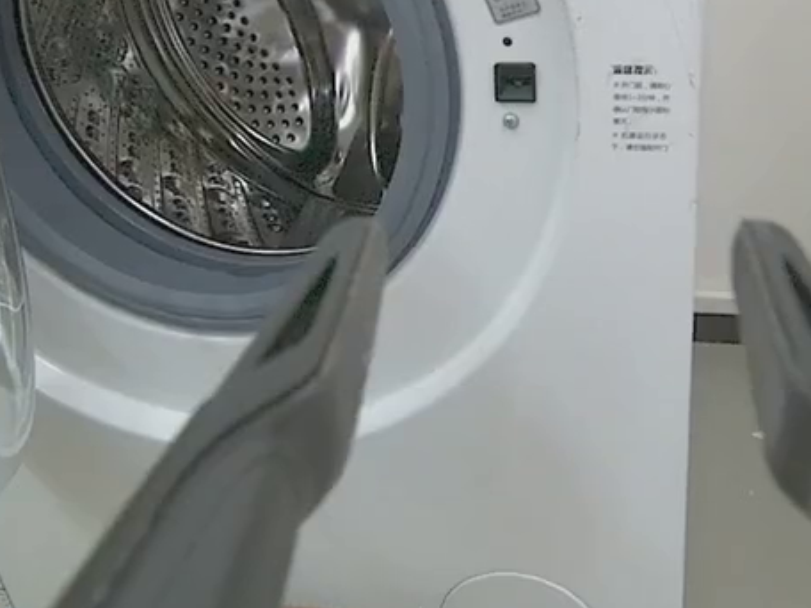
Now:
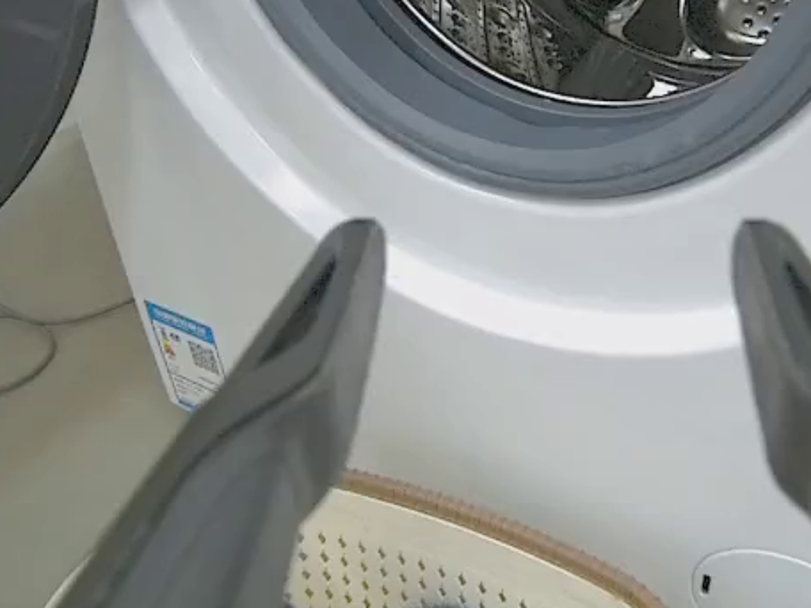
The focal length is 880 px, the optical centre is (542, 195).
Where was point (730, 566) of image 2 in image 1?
[468, 597]
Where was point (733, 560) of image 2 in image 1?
[470, 590]
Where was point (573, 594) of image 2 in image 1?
out of view
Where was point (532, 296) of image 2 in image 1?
hidden
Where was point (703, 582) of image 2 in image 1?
out of view
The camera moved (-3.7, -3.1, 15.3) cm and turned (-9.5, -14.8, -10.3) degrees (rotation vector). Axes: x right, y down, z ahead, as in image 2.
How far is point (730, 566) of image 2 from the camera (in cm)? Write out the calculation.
Same point in image 1: (468, 597)
Lens distortion: small
With the camera's turn undone = (468, 597) rotated by (9.5, 14.8, 10.3) degrees = (639, 434)
Disparity in y = 434 − 566 = -132 px
Pixels from centre = 434 − 195 = 239 px
Depth = (focal length × move down − pixels from centre × move ahead) ÷ disparity = (880 × (-3.1) − 239 × 15.3) ÷ (-132) = (-2728 − 3656.7) ÷ (-132) = -6384.7 ÷ (-132) = 48.4 cm
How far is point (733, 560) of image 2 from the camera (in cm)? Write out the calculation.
Same point in image 1: (470, 590)
Lens distortion: small
With the camera's turn undone = (470, 590) rotated by (9.5, 14.8, 10.3) degrees = (642, 428)
Disparity in y = 428 − 560 = -132 px
Pixels from centre = 428 − 195 = 233 px
Depth = (focal length × move down − pixels from centre × move ahead) ÷ disparity = (880 × (-3.1) − 233 × 15.3) ÷ (-132) = (-2728 − 3564.9) ÷ (-132) = -6292.9 ÷ (-132) = 47.7 cm
